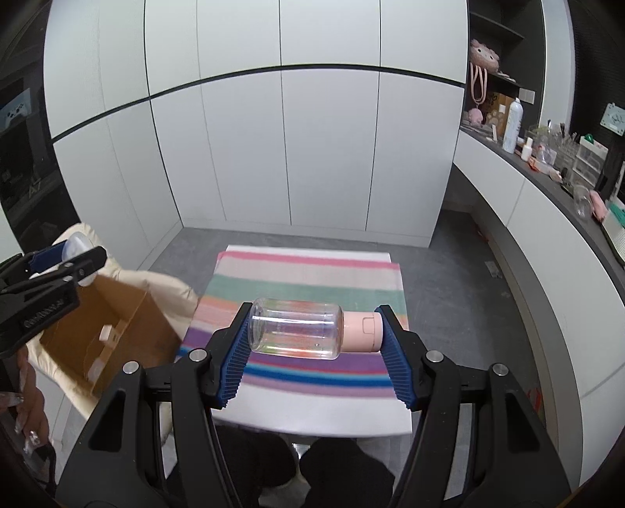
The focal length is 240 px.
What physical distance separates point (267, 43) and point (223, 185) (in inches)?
35.04

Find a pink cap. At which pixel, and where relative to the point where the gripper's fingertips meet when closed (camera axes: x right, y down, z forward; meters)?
[362,331], offset (0.020, 0.001, -0.029)

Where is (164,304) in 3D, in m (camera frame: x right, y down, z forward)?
(-0.437, 0.167, 0.586)

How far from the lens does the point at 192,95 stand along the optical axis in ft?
3.360

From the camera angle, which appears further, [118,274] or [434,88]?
[434,88]

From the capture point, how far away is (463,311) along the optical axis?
41.98 inches

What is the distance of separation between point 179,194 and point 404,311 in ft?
5.226

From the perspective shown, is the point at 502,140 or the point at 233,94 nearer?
the point at 502,140

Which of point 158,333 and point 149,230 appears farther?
point 149,230

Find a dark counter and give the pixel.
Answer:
(544, 179)

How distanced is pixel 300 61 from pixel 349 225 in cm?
97.7

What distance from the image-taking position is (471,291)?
115.9 centimetres

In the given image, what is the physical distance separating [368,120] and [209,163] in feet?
3.099

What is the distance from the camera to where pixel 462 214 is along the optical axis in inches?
70.94

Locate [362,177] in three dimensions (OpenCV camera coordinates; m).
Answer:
(0.260, -0.373, 1.241)

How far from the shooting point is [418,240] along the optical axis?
1.439 metres

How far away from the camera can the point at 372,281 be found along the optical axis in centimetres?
66.2

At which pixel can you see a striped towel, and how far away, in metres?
(309, 289), 0.645 metres

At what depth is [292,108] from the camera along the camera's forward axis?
1046mm

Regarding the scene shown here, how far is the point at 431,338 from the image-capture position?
3.171 feet
